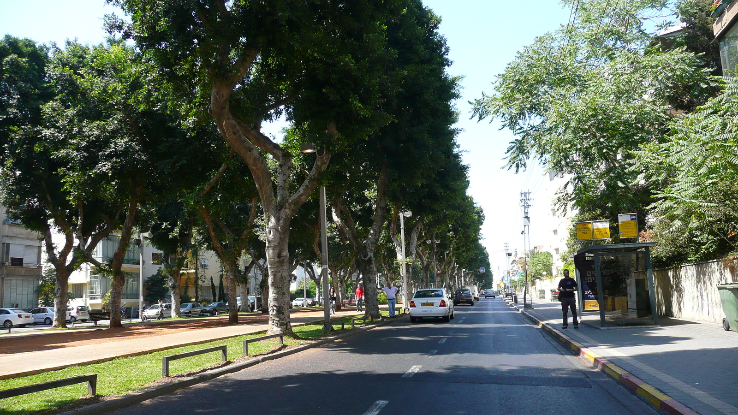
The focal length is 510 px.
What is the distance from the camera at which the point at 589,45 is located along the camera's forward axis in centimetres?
2152

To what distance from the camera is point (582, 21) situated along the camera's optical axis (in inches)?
851

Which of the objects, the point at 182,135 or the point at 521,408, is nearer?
the point at 521,408

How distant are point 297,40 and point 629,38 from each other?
15621mm

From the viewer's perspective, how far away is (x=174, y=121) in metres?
23.4

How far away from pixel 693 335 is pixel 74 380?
13497 millimetres

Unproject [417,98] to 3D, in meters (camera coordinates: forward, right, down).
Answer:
(21.61, 2.05, -4.58)

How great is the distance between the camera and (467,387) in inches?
311

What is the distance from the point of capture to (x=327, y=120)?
15422 millimetres

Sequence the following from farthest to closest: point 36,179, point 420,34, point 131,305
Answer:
1. point 131,305
2. point 36,179
3. point 420,34

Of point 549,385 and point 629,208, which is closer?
point 549,385

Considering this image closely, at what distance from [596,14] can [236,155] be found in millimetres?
16580

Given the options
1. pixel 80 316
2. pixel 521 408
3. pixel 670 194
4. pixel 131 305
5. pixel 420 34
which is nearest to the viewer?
pixel 521 408

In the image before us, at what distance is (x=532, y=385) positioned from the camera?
8039 mm

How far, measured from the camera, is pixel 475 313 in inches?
1308

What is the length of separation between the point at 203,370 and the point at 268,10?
8.28 meters

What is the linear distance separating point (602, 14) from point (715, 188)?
970cm

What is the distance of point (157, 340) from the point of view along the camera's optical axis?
1822 centimetres

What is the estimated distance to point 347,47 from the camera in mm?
14836

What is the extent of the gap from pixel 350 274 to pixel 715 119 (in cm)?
4804

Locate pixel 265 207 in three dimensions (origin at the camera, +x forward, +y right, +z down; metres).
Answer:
(15.73, -3.18, 0.01)

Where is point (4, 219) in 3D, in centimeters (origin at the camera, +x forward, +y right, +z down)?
(4672, -3323, 107)

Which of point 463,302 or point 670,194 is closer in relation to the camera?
point 670,194
